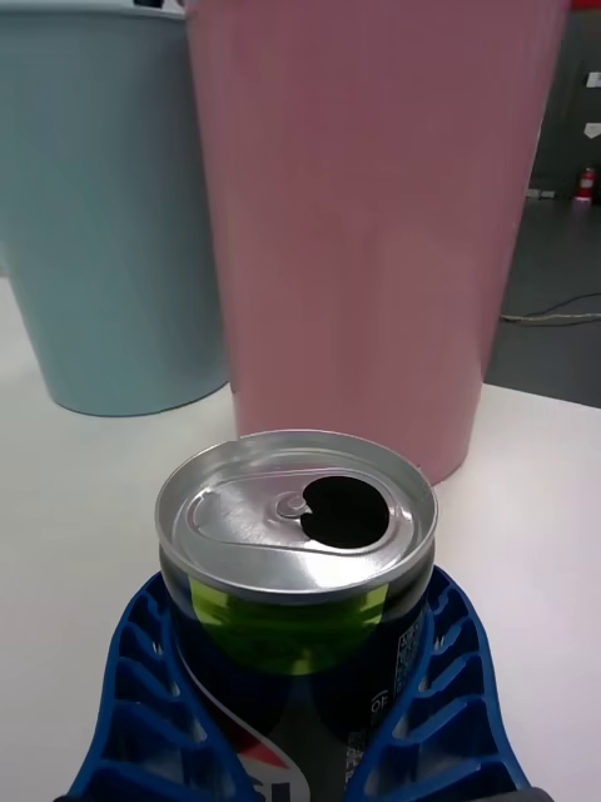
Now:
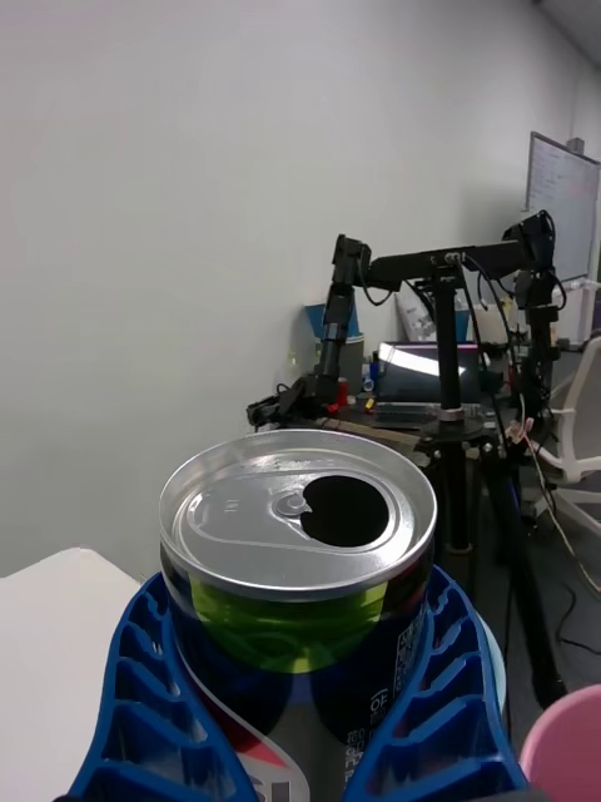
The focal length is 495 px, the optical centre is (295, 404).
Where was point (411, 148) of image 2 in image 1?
out of view
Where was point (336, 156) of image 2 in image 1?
out of view
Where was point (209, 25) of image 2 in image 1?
out of view
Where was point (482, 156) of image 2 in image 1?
out of view
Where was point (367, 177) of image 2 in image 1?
out of view
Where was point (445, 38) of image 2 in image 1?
out of view
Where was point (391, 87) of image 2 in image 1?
out of view
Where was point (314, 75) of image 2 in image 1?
out of view
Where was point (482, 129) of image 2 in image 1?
out of view
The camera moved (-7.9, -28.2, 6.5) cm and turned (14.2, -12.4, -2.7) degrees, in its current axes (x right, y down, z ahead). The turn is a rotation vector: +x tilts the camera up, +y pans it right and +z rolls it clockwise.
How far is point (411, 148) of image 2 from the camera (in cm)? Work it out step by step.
Match in image 1: out of view, so can't triangulate
Depth: about 229.0 cm
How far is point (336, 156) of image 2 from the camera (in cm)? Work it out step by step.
Match in image 1: out of view, so can't triangulate
Depth: about 190.6 cm
